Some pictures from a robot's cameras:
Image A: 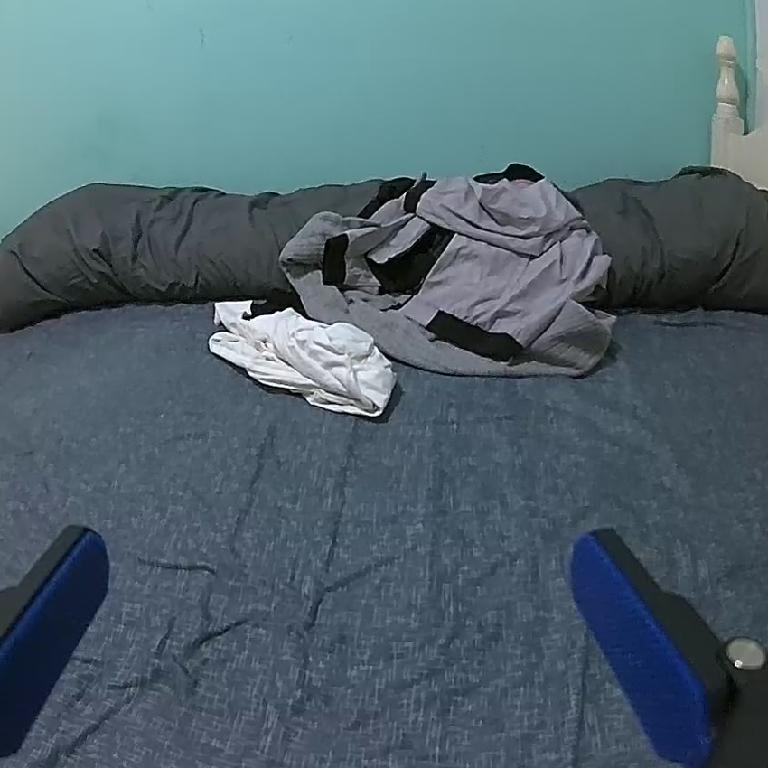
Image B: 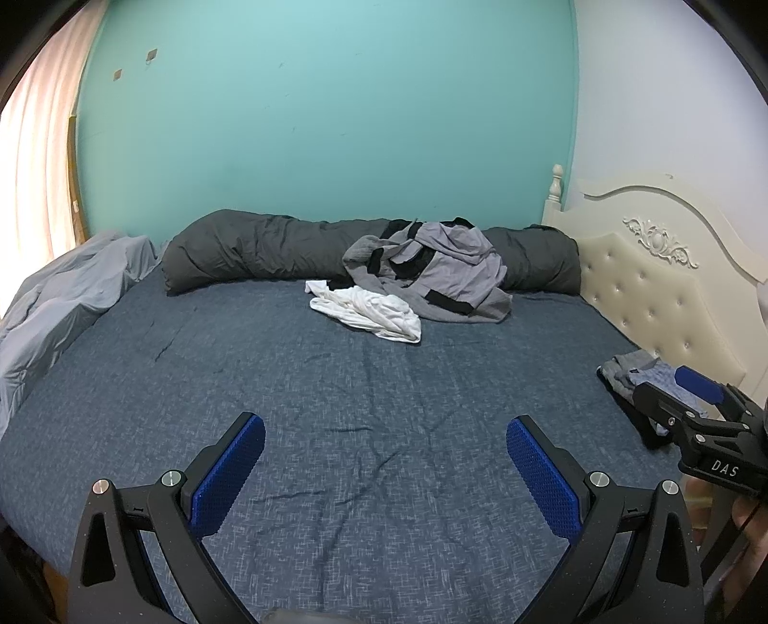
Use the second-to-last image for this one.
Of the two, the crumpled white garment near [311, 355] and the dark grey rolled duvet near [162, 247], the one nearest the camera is the crumpled white garment.
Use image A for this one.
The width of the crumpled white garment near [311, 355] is 108 millimetres.
